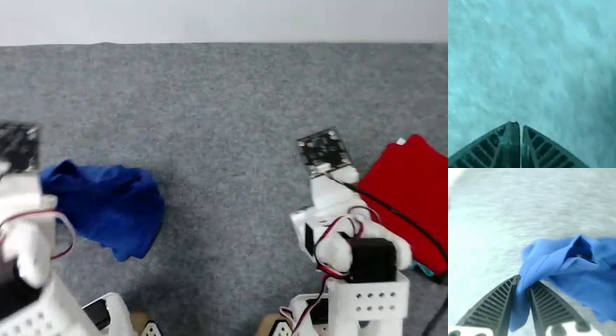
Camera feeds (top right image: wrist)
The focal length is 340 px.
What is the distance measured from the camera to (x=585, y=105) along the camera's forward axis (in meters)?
0.265

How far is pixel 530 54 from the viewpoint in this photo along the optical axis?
0.263 metres

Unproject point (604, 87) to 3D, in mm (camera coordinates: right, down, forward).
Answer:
(57, 3, 268)

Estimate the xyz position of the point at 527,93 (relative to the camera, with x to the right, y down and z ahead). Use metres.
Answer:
(-0.003, 0.007, 0.260)

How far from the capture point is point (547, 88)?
0.263 meters

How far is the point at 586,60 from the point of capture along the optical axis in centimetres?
26.8

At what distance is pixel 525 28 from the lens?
26.4 centimetres

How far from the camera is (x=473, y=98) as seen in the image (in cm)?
25.5

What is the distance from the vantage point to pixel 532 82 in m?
0.261

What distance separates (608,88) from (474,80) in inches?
4.09

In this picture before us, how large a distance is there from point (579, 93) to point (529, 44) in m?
0.055

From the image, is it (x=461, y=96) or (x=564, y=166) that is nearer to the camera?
(x=564, y=166)

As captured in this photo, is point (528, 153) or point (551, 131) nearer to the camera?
point (528, 153)

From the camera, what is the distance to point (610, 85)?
269mm

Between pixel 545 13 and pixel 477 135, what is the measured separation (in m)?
0.106

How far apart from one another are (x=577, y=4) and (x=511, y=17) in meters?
0.055

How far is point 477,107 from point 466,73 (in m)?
0.027

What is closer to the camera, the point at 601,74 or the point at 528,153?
the point at 528,153

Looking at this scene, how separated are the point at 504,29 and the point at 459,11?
0.036m

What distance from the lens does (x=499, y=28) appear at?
10.29 inches

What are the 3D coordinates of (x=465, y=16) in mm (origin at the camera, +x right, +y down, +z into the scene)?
(-50, -51, 258)
